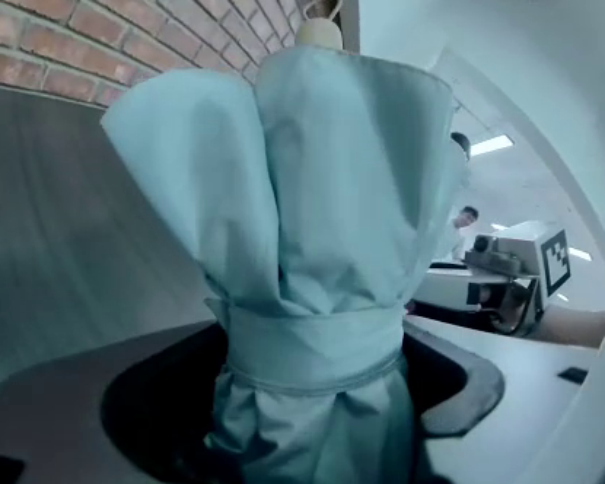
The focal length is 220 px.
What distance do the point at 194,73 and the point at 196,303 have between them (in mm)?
215

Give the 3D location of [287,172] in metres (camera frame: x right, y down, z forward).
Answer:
(-0.005, -0.023, 0.070)

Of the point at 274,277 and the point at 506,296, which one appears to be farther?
the point at 506,296

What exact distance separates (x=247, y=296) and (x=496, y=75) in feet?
6.215

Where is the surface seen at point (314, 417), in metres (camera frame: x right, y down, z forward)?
(0.004, 0.065, 0.071)

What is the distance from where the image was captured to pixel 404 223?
0.077m

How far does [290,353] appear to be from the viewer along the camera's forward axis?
0.076 metres

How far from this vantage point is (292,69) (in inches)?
2.38

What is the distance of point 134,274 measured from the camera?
18.8 centimetres

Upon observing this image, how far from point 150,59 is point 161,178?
52.5 centimetres

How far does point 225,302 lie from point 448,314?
19.4 cm

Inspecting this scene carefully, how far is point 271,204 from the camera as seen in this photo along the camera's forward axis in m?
0.072

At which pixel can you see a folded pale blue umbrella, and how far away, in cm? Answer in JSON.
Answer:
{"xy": [327, 181], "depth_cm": 6.9}

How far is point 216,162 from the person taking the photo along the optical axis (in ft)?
0.220

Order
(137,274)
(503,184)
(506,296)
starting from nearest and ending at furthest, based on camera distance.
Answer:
(506,296), (137,274), (503,184)

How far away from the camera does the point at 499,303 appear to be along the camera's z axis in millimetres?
155

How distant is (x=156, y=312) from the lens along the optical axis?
7.05 inches

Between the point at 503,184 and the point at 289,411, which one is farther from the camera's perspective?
the point at 503,184
